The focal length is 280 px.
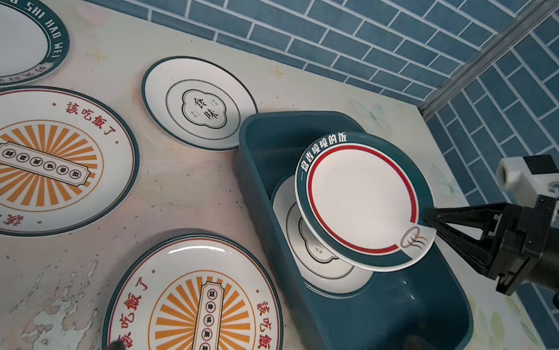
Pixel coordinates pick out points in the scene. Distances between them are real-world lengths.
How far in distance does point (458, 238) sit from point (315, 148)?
182 millimetres

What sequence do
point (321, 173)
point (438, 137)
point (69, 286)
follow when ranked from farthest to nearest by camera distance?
1. point (438, 137)
2. point (321, 173)
3. point (69, 286)

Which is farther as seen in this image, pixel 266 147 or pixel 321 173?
pixel 266 147

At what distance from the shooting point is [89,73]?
38.7 cm

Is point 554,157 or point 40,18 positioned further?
point 554,157

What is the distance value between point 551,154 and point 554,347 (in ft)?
1.21

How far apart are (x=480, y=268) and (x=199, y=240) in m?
0.30

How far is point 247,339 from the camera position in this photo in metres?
0.30

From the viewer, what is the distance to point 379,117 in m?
0.71

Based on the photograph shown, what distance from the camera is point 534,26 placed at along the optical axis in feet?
2.25

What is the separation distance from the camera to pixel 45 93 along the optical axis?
13.22 inches

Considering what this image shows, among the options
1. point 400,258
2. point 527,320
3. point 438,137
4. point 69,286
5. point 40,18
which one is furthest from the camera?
point 438,137

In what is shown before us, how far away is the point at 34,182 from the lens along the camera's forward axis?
0.934 feet

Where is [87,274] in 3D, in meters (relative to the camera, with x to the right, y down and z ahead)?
(-0.193, 0.094, 0.267)

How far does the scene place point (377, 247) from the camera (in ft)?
1.06

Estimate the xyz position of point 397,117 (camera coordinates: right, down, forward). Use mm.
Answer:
(303, -133, 749)

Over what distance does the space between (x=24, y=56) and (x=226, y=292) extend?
1.258ft

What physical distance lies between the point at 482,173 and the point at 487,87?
207 millimetres

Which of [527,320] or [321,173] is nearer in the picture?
[321,173]

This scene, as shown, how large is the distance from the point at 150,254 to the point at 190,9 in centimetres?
43.3

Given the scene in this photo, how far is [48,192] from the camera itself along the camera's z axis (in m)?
0.29

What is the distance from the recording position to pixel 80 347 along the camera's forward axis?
9.27 inches

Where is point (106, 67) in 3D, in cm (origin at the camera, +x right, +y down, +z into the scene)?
(-25.6, -14.6, 40.6)
